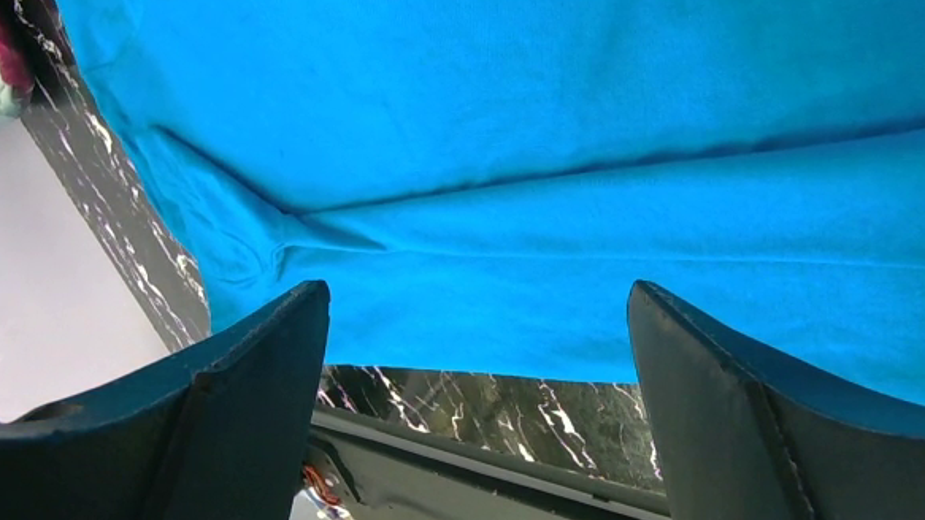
range to the blue cloth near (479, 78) from gripper tips (m): 0.124
